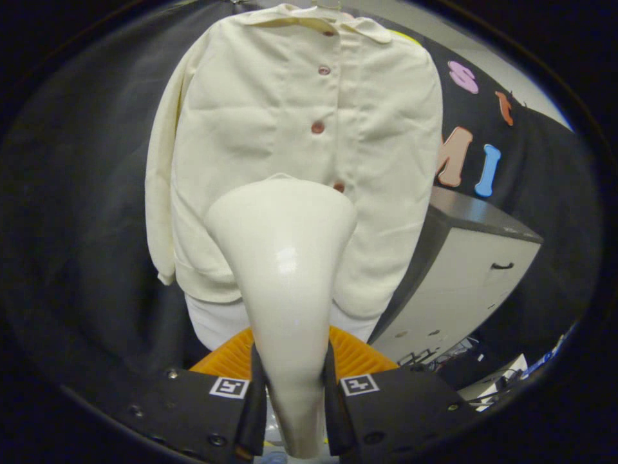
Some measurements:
Assess if the spot at pixel (394,247) is at a larger distance from the camera than the spot at pixel (353,330). Reply YES or NO.
Answer: NO
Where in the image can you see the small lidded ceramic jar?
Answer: no small lidded ceramic jar in this image
what is distance of the spot at pixel (407,222) to the camera
Use millimetres. Number only.
Answer: 260
Give the pixel coordinates of a cream button-up jacket.
Answer: (279,116)
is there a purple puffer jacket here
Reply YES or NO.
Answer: NO
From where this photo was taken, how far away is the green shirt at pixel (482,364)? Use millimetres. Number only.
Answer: green shirt not visible
